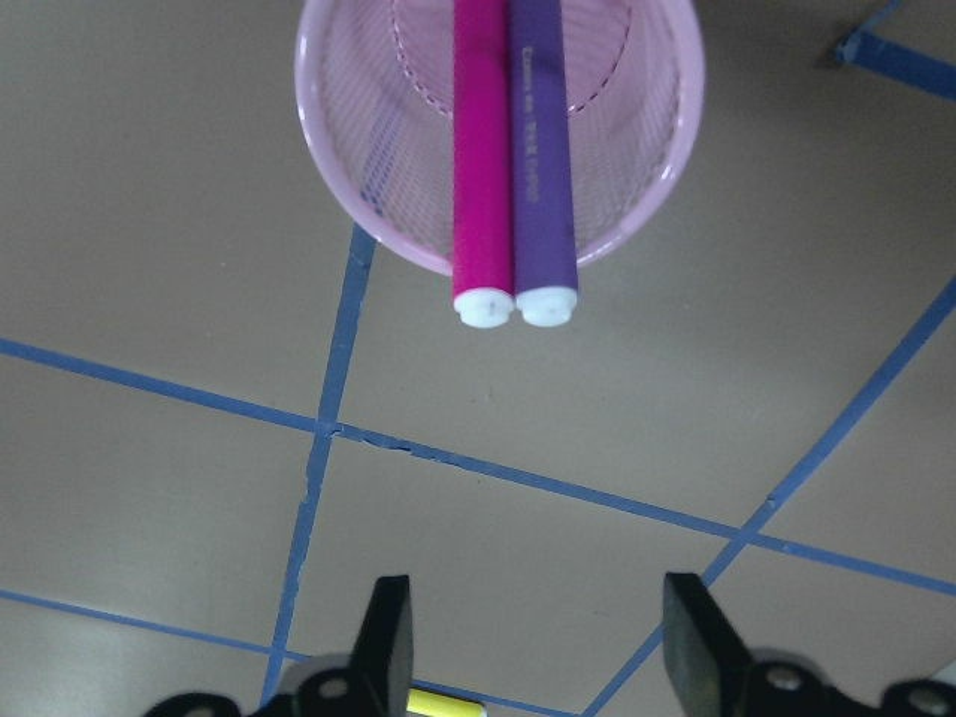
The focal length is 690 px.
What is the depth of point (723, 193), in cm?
26.5
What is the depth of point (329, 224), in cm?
28.3
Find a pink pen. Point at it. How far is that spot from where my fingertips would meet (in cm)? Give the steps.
Where the fingertips would meet: pixel (535, 609), depth ≈ 16.0 cm
Pink pen: pixel (483, 277), depth ≈ 15.9 cm
Ahead = object depth − fingertip depth = 15.9 − 16.0 = -0.1 cm
Right of the fingertips ≈ -1.2 cm
Down from the fingertips ≈ -7.7 cm
Distance = √(ahead² + right² + down²) = √((-0.1)² + (-1.2)² + (-7.7)²) = 7.8 cm
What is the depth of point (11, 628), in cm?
50.2
